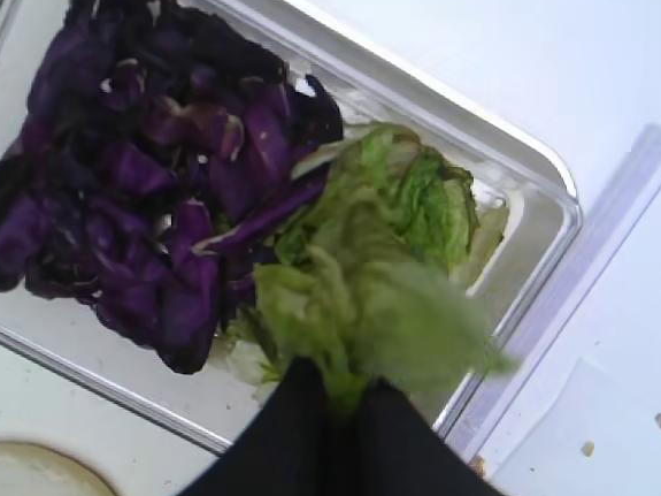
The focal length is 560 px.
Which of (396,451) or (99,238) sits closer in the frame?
(396,451)

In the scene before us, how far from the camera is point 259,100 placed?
200mm

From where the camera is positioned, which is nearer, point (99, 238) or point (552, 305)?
point (99, 238)

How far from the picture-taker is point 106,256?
211 millimetres

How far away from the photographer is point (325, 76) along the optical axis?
20.3 centimetres

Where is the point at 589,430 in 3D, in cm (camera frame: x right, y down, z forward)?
(11.3, 8.0, 24.9)

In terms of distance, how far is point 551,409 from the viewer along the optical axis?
247 mm

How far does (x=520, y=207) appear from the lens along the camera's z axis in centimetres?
22.3

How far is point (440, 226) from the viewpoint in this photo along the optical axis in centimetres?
20.4

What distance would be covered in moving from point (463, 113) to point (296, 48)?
65 mm

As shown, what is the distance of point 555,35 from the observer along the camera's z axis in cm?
21.4

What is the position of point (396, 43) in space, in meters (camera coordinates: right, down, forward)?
(0.026, -0.080, 0.216)

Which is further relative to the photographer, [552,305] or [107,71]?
[552,305]

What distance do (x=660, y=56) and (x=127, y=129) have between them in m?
0.203

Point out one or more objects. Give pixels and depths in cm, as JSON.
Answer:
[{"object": "dark purple cabbage", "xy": [143, 188], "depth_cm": 20.6}]

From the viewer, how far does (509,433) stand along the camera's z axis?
0.820ft

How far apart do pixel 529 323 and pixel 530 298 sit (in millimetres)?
11

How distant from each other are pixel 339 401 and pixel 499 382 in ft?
0.557
